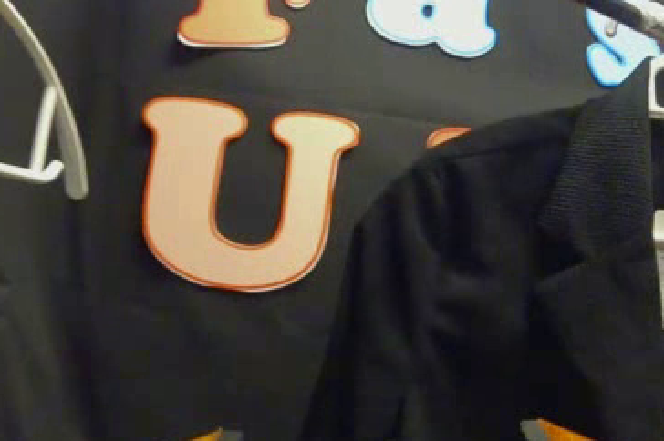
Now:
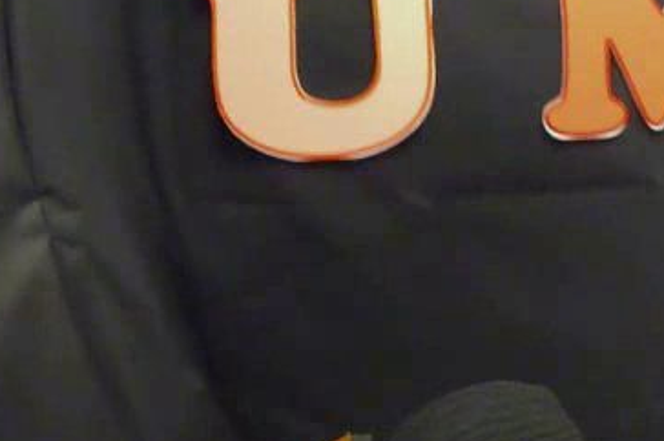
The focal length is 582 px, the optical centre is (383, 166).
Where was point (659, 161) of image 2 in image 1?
hidden
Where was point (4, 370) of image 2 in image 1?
out of view
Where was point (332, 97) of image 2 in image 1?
[240, 240]
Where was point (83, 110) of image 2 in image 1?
[26, 201]
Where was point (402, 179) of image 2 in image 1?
[283, 312]
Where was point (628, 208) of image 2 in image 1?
hidden
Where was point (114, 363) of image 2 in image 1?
[11, 420]
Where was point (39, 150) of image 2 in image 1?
out of view
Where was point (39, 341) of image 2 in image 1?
out of view
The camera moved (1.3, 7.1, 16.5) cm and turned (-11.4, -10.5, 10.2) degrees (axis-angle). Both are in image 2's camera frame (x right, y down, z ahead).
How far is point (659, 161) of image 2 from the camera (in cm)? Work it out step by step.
Match in image 1: hidden, so can't triangulate
Depth ≈ 78.2 cm
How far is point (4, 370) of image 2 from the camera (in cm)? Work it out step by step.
Match in image 1: out of view, so can't triangulate
Depth ≈ 59.5 cm
